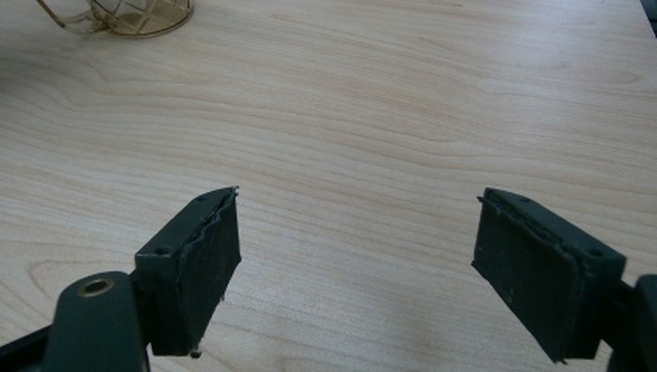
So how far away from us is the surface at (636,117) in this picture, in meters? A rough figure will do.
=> Close to 0.19m.
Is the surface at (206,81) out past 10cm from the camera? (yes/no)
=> yes
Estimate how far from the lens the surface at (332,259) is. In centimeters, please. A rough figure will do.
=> Depth: 15cm.
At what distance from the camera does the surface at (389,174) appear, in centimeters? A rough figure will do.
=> The camera is 17cm from the surface at (389,174).
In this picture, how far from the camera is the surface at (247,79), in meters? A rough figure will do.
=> 0.22m from the camera.
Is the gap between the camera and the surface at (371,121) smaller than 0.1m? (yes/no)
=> no
